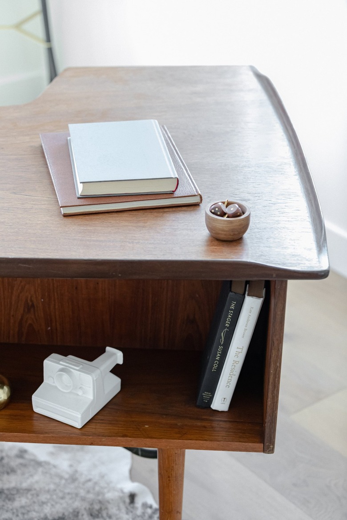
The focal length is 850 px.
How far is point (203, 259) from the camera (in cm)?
121.8
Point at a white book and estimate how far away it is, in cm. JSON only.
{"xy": [239, 346], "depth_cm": 138.6}
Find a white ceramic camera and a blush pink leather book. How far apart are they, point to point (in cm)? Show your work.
White ceramic camera: pixel (77, 386), depth ≈ 145.3 cm
Blush pink leather book: pixel (112, 202), depth ≈ 133.3 cm
Difference in the image plane ≈ 31.3 cm
Depth difference = 145.3 − 133.3 = 12.0 cm
Straight-line distance = √(difference in the image plane² + depth difference²) = √(31.3² + 12.0²) = 33.5 cm
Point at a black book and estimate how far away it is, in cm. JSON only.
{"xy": [219, 339], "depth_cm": 138.0}
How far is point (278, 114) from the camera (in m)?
1.716
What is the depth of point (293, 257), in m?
1.228
